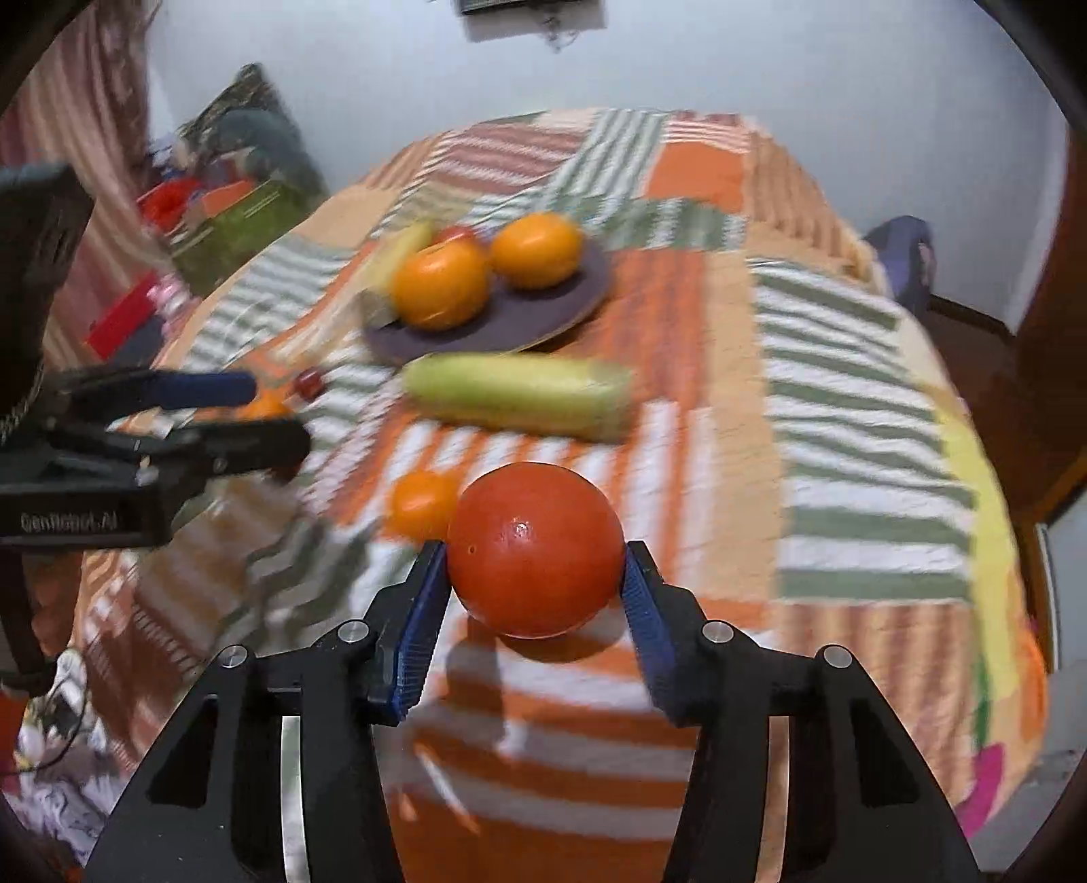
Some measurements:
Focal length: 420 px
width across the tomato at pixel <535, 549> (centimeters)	4.6
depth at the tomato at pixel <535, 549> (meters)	0.096
